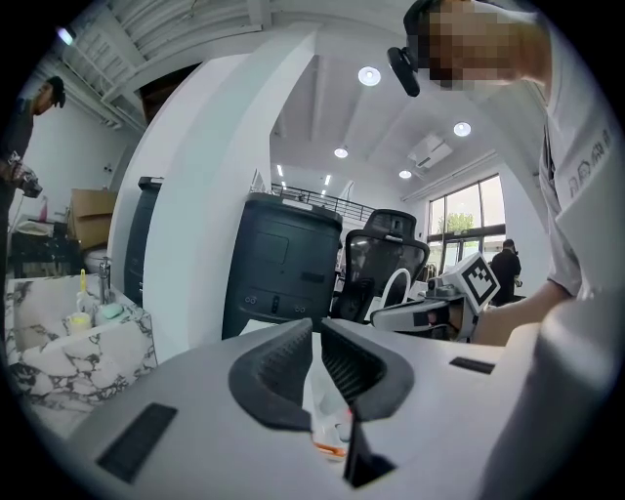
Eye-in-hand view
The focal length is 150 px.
(1) Is pixel [270, 222] at a shallower depth than pixel [297, 143]? Reply YES or NO.
Solution: YES
(2) How far from pixel [347, 312] is pixel [378, 129], in metres?
Solution: Approximately 5.53 m
(3) What's the depth to pixel [252, 228], in metres?
Solution: Approximately 0.62 m
(4) In this picture, how far from the camera is pixel [347, 312], in metres?
Solution: Approximately 0.90 m
(5) Depth-wise, which is further back, pixel [363, 114] or pixel [398, 168]?
Solution: Pixel [398, 168]
(6) Give the depth of pixel [378, 129] relative to the camera. Use metres.
Solution: Approximately 3.79 m
(7) Pixel [363, 114] to pixel [398, 168], how far, in metres?
Solution: Approximately 2.64 m
